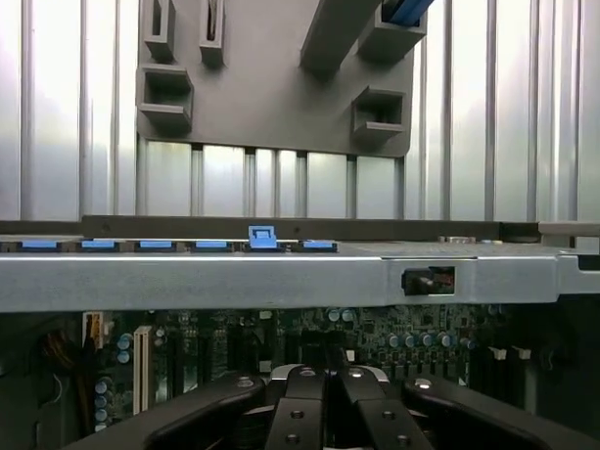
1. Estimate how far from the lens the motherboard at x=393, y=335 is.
0.286 metres
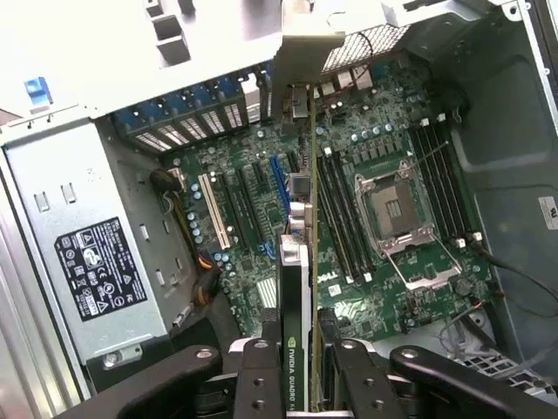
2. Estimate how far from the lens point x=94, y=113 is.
0.241 metres
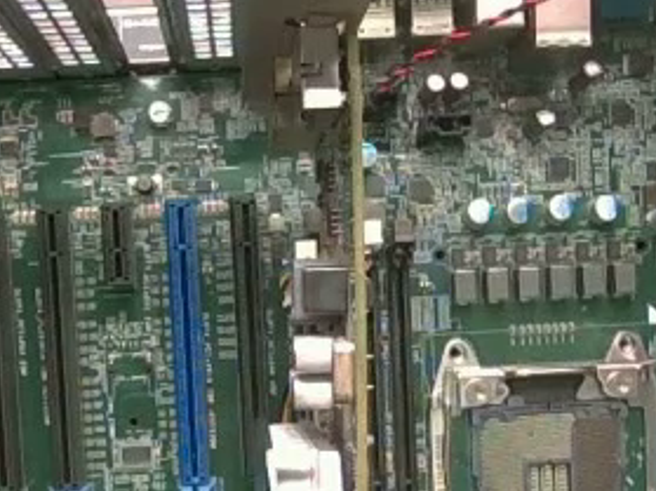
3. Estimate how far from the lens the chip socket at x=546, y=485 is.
0.304 metres
